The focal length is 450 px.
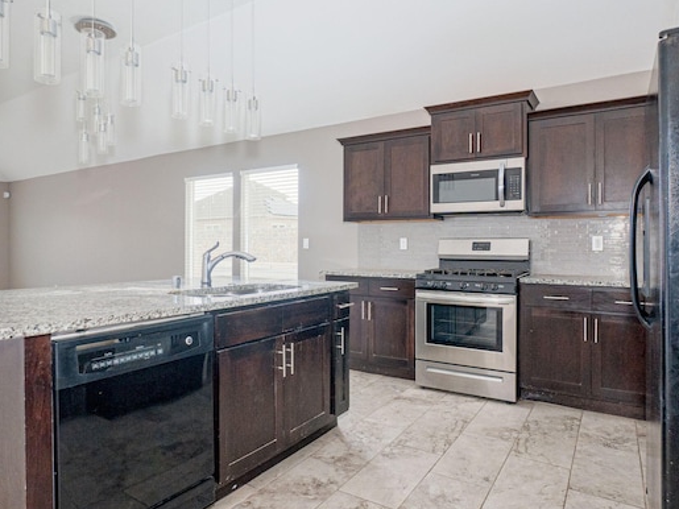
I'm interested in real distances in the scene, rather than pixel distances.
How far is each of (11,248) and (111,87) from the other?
571 centimetres

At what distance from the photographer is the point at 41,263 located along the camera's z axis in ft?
27.2

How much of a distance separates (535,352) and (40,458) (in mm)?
3254

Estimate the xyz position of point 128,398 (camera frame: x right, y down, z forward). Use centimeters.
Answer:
(-78, 53, 165)

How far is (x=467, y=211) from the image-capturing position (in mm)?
3946

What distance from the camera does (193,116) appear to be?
5.08 meters

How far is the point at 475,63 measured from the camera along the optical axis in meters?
3.91

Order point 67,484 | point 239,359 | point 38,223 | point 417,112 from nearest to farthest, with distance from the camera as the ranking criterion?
point 67,484, point 239,359, point 417,112, point 38,223

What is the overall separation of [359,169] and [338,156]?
22.7 inches

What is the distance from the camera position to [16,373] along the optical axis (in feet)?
4.52

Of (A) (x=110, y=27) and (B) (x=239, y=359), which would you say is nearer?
(B) (x=239, y=359)

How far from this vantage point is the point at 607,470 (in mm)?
2475

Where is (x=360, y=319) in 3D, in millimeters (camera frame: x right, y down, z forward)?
(197, 619, 4294)

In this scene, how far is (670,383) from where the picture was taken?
4.37 ft

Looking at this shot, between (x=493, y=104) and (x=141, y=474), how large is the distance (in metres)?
3.58

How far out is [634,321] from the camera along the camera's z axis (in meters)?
3.18

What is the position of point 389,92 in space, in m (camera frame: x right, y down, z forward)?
(0.49, -1.60, 4.49)

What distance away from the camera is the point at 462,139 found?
3942mm

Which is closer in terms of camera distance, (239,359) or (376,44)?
(239,359)

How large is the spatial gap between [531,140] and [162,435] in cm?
346

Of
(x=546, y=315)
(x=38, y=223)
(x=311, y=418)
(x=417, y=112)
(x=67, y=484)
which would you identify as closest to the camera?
(x=67, y=484)

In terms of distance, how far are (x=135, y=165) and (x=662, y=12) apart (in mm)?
6456

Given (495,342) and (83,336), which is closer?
(83,336)
